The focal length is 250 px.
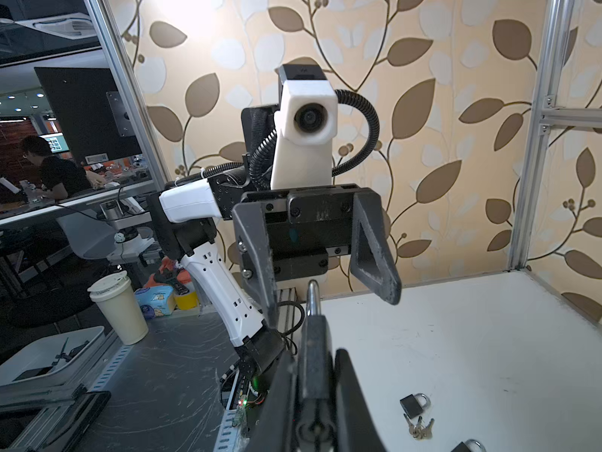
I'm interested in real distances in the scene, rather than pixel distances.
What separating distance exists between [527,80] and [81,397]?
131.4 centimetres

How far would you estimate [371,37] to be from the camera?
0.59m

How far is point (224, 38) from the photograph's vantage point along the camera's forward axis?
602 mm

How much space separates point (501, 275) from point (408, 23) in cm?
70.5

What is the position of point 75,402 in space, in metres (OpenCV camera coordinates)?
(-0.519, 0.381, 0.630)

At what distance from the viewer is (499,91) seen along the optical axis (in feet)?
2.03

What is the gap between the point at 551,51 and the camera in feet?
1.84

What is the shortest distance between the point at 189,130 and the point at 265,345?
1.767 feet

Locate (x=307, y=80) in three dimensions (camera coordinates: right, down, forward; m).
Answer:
(0.005, -0.085, 0.157)

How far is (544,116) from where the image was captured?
60.6 cm

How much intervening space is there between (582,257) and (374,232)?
2.509 ft

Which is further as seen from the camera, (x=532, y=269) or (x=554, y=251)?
(x=532, y=269)

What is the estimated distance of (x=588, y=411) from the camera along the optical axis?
16.23 inches

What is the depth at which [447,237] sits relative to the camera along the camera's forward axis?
0.78 meters

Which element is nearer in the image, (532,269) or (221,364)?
(221,364)

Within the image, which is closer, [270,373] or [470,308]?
[270,373]

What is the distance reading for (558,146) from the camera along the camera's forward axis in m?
0.60

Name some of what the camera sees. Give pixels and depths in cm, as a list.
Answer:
- dark padlock (313,364): 7.9 cm
